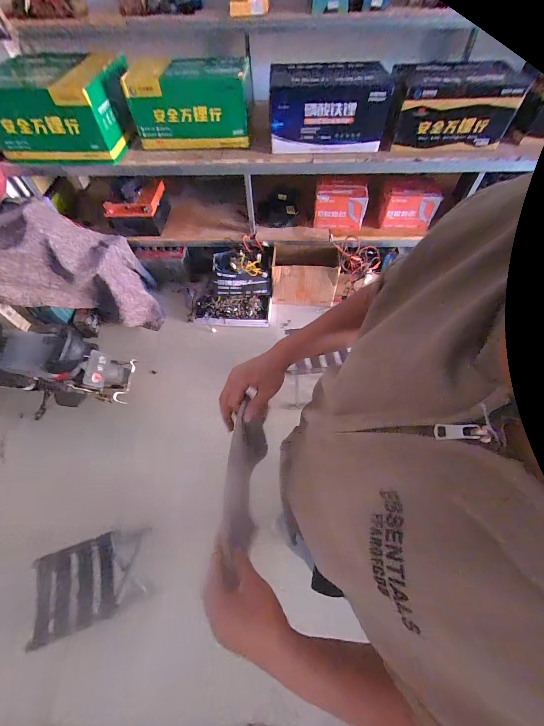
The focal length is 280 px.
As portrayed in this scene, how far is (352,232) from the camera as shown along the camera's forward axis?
1666 millimetres

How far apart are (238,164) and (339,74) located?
55.9 centimetres

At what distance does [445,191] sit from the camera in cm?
146.9

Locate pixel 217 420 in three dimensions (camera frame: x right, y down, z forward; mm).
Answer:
(-447, 466, 2246)

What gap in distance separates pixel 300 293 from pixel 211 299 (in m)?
0.617

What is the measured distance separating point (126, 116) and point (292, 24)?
32.30 inches

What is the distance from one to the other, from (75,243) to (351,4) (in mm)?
1633

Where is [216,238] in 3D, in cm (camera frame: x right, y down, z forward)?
(-37.8, -84.8, 187.3)

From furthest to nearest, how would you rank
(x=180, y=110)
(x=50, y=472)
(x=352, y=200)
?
(x=50, y=472) > (x=352, y=200) > (x=180, y=110)

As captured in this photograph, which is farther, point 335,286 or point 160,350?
point 160,350

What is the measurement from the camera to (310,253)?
68.49 inches

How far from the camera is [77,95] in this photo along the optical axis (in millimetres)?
1171

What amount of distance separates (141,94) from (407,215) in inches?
56.91

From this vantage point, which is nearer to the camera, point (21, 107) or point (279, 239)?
point (21, 107)

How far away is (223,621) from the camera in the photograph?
1.058 feet

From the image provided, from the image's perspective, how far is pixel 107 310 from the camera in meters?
1.772

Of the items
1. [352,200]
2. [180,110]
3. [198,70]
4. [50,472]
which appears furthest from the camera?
[50,472]

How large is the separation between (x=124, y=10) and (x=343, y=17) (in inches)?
36.10

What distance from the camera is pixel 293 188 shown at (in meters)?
1.609

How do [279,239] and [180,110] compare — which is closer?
[180,110]

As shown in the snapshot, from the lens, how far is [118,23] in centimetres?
114.4

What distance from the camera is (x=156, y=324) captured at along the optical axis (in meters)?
2.023

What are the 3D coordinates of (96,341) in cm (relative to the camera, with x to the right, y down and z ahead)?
(-115.6, -14.2, 181.0)
